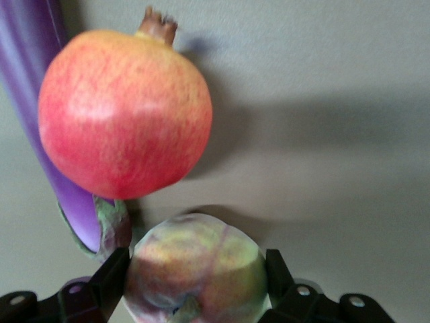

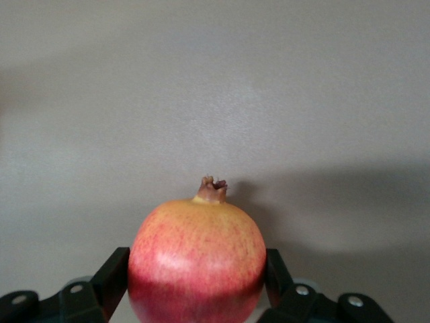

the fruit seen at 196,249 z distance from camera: 0.12 metres
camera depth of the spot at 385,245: 0.15 metres
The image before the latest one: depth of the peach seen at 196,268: 0.13 metres
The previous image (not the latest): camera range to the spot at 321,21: 0.13 metres
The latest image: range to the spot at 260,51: 0.17 metres
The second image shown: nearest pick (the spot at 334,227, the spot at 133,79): The spot at 334,227
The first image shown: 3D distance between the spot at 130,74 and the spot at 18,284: 0.26 metres
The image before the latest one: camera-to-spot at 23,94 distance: 0.14 metres
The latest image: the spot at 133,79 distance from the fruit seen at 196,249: 0.14 metres
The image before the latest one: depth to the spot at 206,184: 0.17 metres
